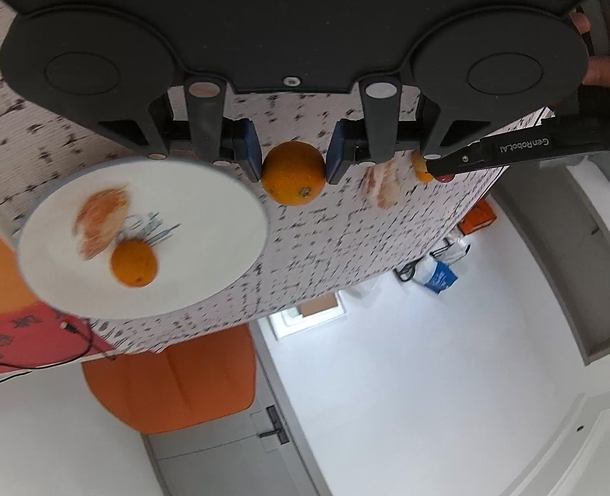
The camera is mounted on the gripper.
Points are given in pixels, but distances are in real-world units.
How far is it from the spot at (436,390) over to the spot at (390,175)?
Roughly 1.91 meters in a straight line.
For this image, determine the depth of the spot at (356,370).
The depth is 1.72 meters.
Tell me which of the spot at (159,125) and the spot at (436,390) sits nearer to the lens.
The spot at (159,125) is closer.
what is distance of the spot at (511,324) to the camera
Roughly 2.02 meters from the viewpoint.
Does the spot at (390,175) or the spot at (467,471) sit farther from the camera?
the spot at (467,471)
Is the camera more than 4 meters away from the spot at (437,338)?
no
